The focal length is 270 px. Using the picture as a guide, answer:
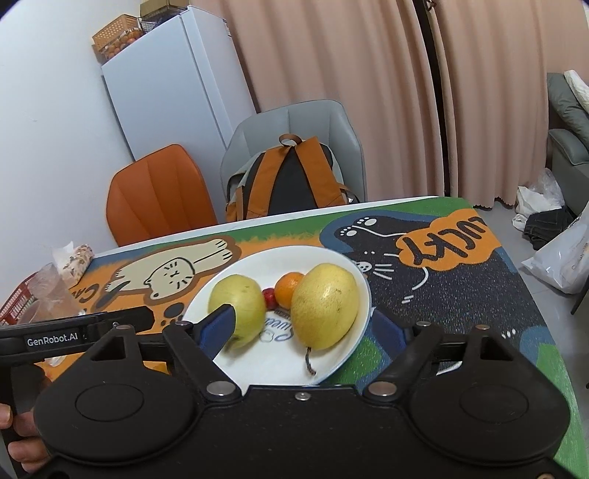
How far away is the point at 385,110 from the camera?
4.237ft

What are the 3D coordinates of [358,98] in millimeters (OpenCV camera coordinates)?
(295, -756, 1279)

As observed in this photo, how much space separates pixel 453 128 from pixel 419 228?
4.077 ft

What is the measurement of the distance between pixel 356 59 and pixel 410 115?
40.9cm

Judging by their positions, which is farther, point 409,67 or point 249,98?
point 249,98

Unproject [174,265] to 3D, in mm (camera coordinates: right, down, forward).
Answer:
(-236, 42, 470)

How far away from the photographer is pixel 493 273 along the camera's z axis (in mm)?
265

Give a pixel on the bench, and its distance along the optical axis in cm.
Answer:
(460, 294), 26.1 cm

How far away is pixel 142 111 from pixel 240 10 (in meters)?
0.752

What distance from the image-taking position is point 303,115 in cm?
79.9

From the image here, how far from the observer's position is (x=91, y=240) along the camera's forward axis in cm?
87.2

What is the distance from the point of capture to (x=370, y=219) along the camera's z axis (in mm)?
432

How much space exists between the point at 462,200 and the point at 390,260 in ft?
0.640

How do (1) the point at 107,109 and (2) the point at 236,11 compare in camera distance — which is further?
(2) the point at 236,11

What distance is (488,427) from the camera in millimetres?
37

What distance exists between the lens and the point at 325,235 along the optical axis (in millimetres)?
426

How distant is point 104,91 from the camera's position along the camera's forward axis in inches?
35.66

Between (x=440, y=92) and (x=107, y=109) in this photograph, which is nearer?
(x=107, y=109)
